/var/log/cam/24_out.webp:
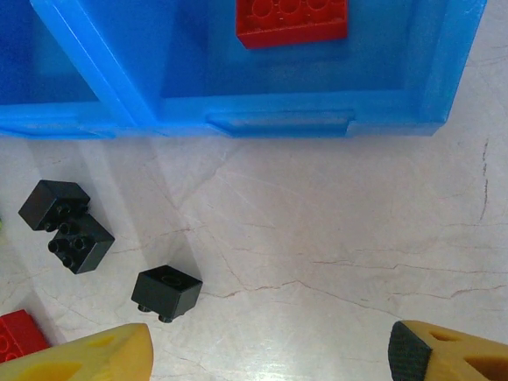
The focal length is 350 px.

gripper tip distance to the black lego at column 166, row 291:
134 millimetres.
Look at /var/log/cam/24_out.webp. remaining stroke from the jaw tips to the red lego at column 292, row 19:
157 millimetres.
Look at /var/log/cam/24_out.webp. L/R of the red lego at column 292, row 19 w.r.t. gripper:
Right.
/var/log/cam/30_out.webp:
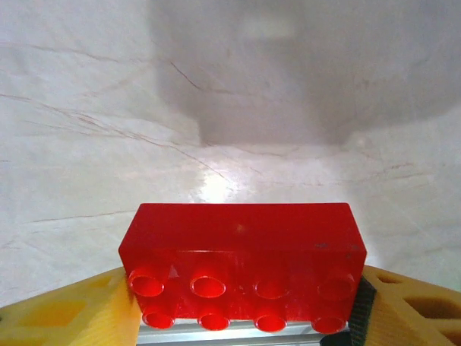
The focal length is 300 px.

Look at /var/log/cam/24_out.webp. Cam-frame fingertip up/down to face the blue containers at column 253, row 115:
Up.
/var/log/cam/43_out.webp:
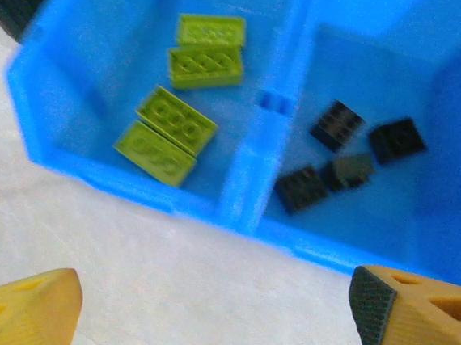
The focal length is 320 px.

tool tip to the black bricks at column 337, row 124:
215 millimetres.
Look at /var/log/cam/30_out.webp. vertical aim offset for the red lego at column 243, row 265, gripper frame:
Up by 18 millimetres.
